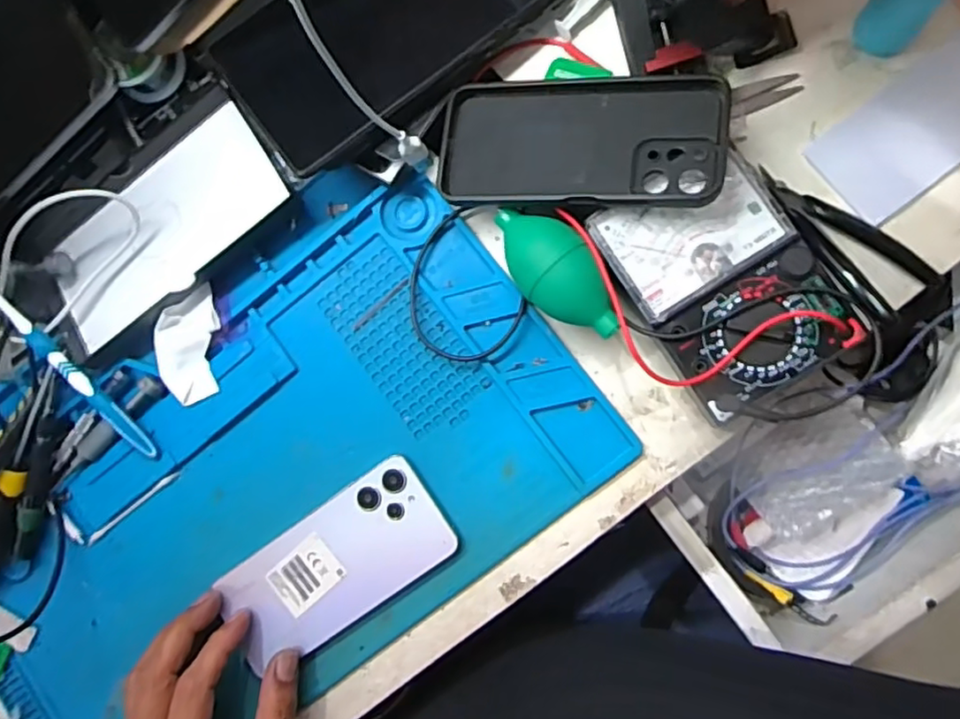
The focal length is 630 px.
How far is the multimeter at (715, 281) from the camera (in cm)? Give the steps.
Edges: (612, 208), (754, 400)
Real size across the view ≈ 14.6 cm
Size in the image = √((754 − 612)² + (400 − 208)²) = 239 px
Distance = focal length × real size ÷ size in the image = 630 × 14.6 ÷ 239 = 38.5 cm
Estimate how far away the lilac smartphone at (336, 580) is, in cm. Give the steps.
Edges: (225, 619), (423, 483)
Real size across the view ≈ 16.4 cm
Size in the image = √((423 − 225)² + (619 − 483)²) = 240 px
Distance = focal length × real size ÷ size in the image = 630 × 16.4 ÷ 240 = 43.0 cm
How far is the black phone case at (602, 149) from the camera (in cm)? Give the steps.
Edges: (442, 138), (728, 142)
Real size across the view ≈ 17.7 cm
Size in the image = √((728 − 442)² + (142 − 138)²) = 286 px
Distance = focal length × real size ÷ size in the image = 630 × 17.7 ÷ 286 = 39.0 cm
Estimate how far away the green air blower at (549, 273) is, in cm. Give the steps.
Edges: (499, 210), (612, 335)
Real size across the view ≈ 10.6 cm
Size in the image = √((612 − 499)² + (335 − 210)²) = 169 px
Distance = focal length × real size ÷ size in the image = 630 × 10.6 ÷ 169 = 39.5 cm
